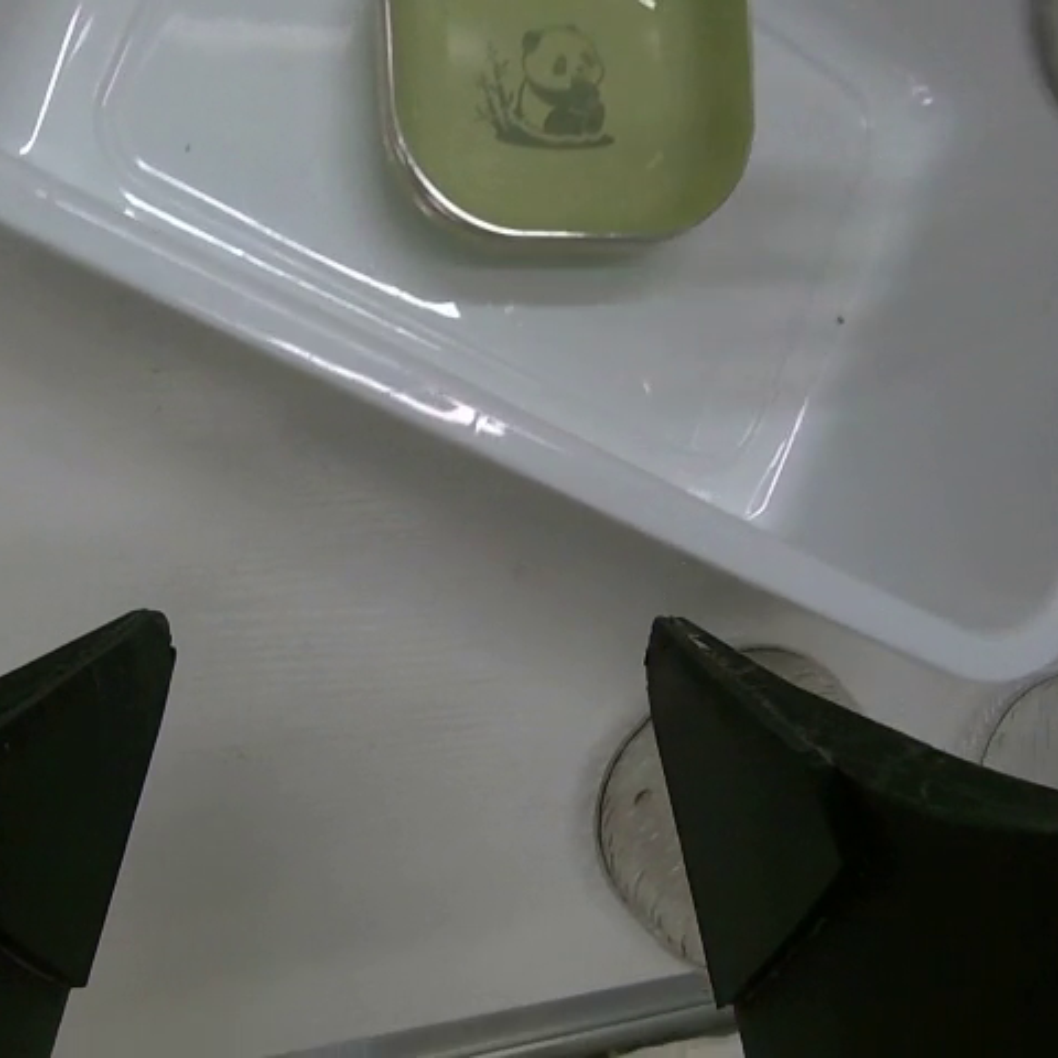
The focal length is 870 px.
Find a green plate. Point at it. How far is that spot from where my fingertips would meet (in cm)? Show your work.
Where the fingertips would meet: pixel (403, 635), depth ≈ 14.9 cm
Green plate: pixel (547, 120), depth ≈ 35.9 cm
Forward = object depth − fingertip depth = 35.9 − 14.9 = 21.0 cm
Right of the fingertips ≈ 5.2 cm
Down from the fingertips ≈ -19.1 cm
Total distance = √(forward² + right² + down²) = √(21.0² + 5.2² + (-19.1)²) = 28.9 cm
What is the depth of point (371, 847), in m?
0.371
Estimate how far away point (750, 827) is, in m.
0.099
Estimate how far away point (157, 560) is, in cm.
34.5
